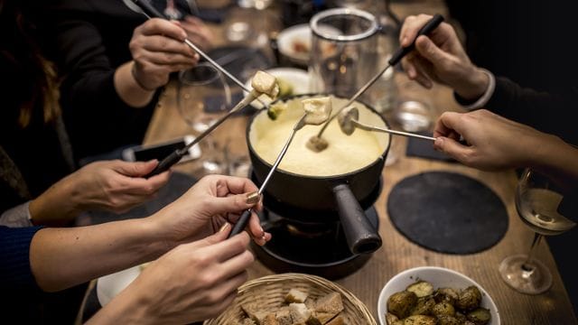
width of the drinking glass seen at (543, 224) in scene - 7.3 cm
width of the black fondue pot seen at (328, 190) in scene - 21.9 cm
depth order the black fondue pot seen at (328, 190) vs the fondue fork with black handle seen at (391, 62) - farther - the fondue fork with black handle
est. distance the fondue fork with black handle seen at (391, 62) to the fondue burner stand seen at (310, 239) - 31.0 cm
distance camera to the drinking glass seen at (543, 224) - 89.8 cm
